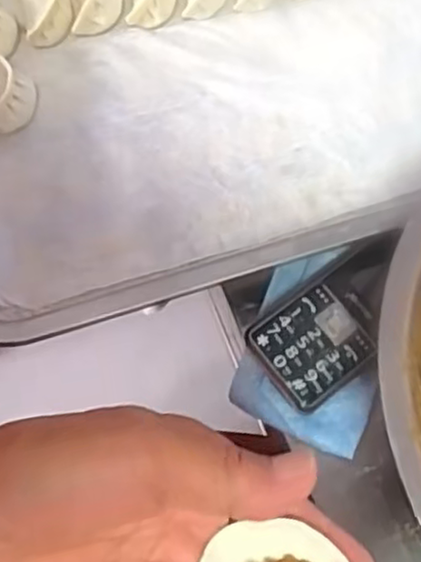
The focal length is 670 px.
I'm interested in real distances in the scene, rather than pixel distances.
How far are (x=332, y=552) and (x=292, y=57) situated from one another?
315 mm

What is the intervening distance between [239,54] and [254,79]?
2.3 cm

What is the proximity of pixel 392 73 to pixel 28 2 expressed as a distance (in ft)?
0.811

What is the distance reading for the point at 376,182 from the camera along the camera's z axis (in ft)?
1.325

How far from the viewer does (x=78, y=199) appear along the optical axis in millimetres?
407

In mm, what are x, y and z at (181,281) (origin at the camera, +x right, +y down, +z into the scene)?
(-13, -1, 339)

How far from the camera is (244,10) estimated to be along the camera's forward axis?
45.6cm

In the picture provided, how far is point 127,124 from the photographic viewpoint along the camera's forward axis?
1.409 feet

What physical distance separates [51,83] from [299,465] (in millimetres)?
316

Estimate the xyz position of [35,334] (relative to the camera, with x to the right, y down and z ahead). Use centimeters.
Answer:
(-8.1, 2.4, 33.5)

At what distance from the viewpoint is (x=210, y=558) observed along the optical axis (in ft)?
0.830

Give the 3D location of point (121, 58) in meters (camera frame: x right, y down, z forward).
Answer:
(-0.058, -0.150, 0.450)

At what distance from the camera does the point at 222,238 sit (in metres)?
0.398

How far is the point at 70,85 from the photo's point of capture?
44.0cm

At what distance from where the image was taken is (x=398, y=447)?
0.273 meters

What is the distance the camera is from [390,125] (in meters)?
0.424
